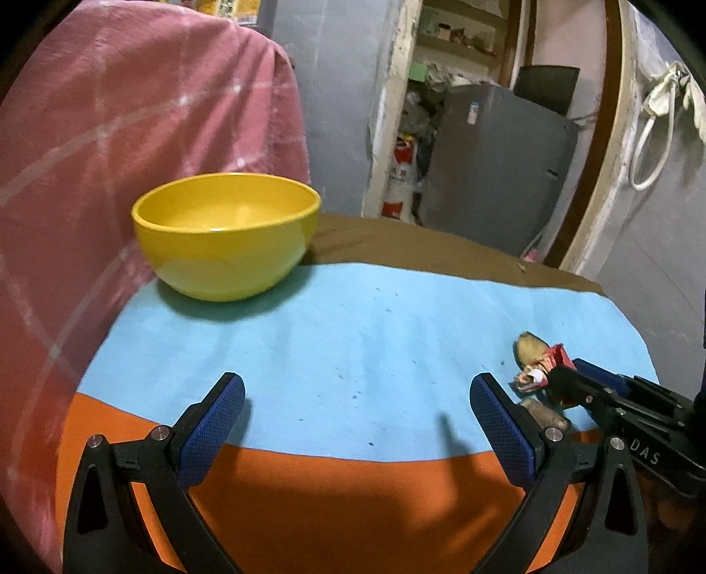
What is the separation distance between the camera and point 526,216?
0.972 metres

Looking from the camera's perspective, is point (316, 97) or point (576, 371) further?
point (316, 97)

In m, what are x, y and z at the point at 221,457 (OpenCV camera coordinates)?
(-0.062, 0.074, 0.098)

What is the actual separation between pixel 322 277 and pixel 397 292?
5.9cm

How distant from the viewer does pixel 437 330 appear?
0.184 metres

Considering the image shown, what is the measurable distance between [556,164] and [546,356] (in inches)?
45.07

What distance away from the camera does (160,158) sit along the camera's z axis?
0.166m

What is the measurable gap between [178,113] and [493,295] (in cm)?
33.1

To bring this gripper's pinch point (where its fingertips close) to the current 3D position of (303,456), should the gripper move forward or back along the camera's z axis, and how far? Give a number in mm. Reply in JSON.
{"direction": "back", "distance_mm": 23}

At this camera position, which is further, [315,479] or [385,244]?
[385,244]

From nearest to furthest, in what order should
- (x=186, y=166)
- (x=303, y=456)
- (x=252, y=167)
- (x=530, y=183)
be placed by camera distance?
(x=303, y=456)
(x=186, y=166)
(x=252, y=167)
(x=530, y=183)

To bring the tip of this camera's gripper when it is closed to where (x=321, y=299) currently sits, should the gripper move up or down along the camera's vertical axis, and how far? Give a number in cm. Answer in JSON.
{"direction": "up", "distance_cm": 3.4}

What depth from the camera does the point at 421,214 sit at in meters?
1.435

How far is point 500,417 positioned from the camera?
7.6cm

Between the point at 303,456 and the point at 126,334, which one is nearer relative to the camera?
the point at 303,456

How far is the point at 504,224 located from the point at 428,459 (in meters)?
1.161

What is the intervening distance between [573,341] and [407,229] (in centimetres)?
20.5

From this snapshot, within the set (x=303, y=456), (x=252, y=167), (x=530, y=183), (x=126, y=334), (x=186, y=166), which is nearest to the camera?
(x=303, y=456)

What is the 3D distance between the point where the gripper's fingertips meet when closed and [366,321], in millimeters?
54

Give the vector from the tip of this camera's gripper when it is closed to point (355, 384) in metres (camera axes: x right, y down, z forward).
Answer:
(0.001, 0.013, 0.013)

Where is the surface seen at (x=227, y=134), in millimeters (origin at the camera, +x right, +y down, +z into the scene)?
(-155, -199, 259)

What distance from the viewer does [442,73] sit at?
120.9cm

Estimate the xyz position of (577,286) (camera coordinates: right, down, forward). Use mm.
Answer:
(261, -13, 238)

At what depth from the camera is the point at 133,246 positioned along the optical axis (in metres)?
0.168

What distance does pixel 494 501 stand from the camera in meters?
0.092

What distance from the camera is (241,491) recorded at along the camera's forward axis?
0.288ft

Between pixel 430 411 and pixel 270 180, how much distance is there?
8.72 inches
